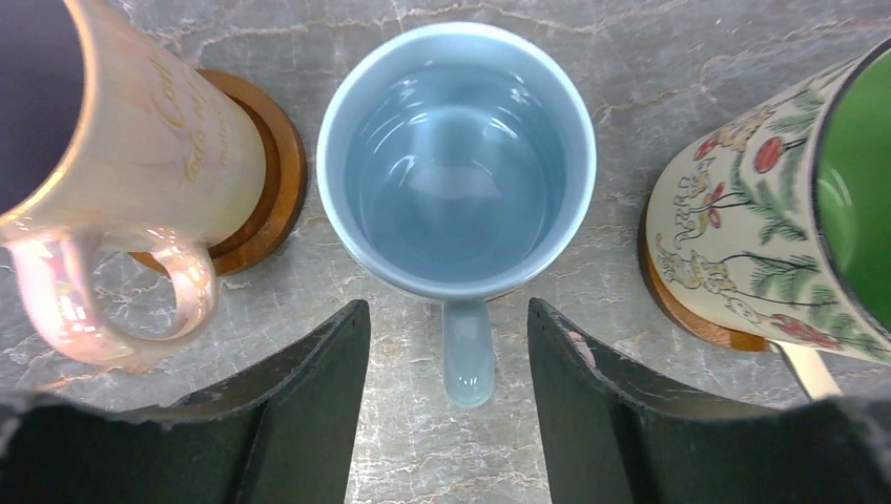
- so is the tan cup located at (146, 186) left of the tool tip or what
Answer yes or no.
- Yes
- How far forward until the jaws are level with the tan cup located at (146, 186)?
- Close to 3.1 cm.
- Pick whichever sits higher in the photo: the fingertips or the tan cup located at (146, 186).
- In the photo, the tan cup located at (146, 186) appears higher than the fingertips.
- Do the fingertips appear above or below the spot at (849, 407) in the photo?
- In the photo, the fingertips are above the spot at (849, 407).
